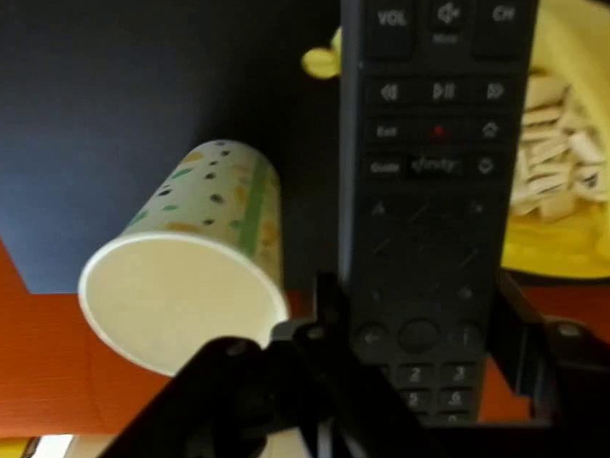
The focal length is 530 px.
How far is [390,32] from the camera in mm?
121

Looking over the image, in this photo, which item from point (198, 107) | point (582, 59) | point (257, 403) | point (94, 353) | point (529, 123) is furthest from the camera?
point (94, 353)

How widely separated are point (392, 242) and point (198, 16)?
0.609 feet

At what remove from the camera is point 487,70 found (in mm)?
125

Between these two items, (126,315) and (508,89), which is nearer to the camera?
(508,89)

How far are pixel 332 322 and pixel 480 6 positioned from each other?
0.082 m

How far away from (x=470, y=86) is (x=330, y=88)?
168mm

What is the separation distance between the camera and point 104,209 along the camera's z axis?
346mm

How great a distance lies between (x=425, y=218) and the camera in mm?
137

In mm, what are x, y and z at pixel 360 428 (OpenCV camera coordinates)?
(9, 33, 85)

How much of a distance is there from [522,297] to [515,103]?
0.176 feet

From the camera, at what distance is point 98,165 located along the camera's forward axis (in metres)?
0.326

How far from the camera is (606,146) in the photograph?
24.4cm

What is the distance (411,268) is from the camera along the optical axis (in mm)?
141

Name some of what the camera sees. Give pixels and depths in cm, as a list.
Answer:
- remote [430, 216]: 13.7 cm

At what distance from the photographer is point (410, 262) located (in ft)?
0.461

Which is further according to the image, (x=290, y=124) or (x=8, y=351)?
(x=8, y=351)

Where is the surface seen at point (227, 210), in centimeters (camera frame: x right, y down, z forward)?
(-3.4, -0.8, 23.3)
